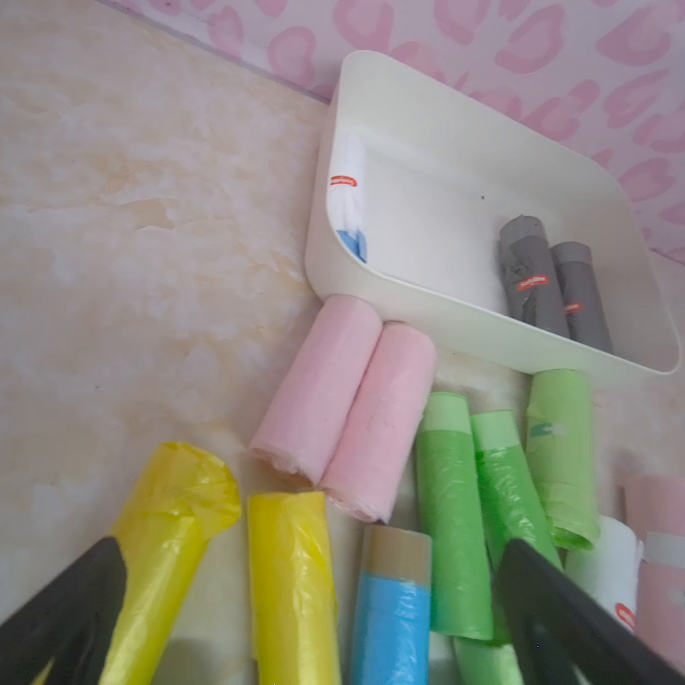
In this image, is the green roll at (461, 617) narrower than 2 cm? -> Nope.
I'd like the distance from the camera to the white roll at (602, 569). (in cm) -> 28 cm.
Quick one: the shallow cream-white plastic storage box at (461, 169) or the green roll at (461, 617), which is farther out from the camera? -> The shallow cream-white plastic storage box.
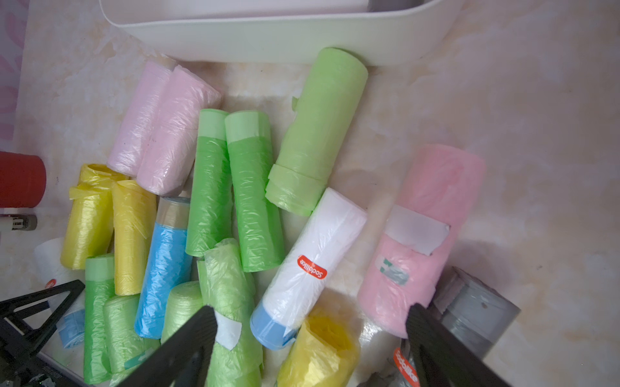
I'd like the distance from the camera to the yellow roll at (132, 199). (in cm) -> 26 cm.
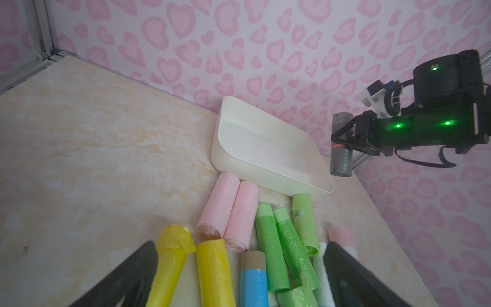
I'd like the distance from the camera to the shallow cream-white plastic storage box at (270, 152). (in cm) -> 58 cm.
